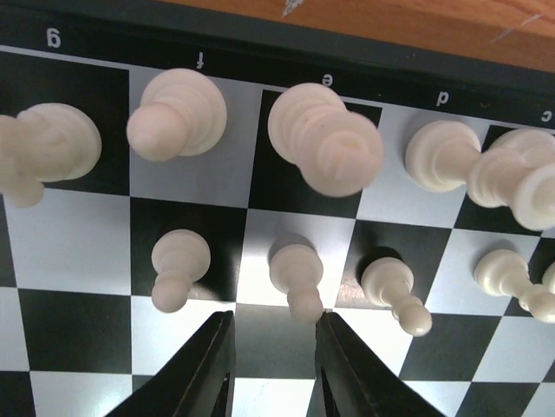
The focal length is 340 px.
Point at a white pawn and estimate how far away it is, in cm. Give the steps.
Location: (388, 280)
Edges: (368, 266), (431, 320)
Size in the image = sqrt((431 - 368)^2 + (320 - 266)^2) = 83 px
Actual size ≈ 2.3 cm
Distance from the camera = focal length * actual size / size in the image = 340 * 2.3 / 83 = 9.4 cm
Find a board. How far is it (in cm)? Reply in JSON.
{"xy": [85, 339], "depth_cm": 10.5}
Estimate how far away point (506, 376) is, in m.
0.132
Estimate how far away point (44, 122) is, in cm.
7.0
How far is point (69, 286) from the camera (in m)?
0.098
